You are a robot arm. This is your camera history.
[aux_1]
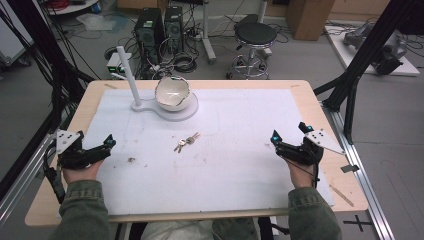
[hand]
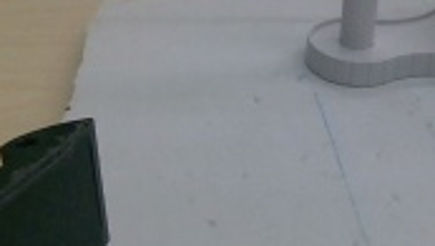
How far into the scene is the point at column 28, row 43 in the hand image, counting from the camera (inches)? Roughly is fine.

Around 16 inches.

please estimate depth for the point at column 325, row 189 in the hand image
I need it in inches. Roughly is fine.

Around 10 inches.

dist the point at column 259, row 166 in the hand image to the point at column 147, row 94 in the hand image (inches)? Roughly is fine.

Approximately 3 inches.

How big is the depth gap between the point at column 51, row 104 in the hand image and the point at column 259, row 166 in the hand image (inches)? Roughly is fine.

Approximately 3 inches.

